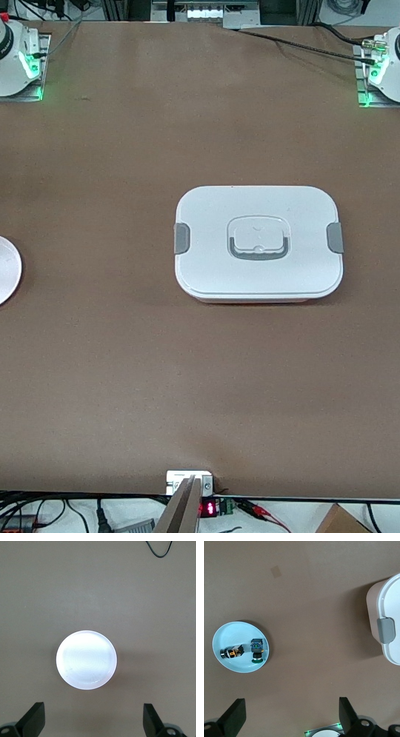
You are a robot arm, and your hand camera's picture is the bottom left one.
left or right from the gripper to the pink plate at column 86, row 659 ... left
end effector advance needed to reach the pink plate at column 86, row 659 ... 36.7 cm
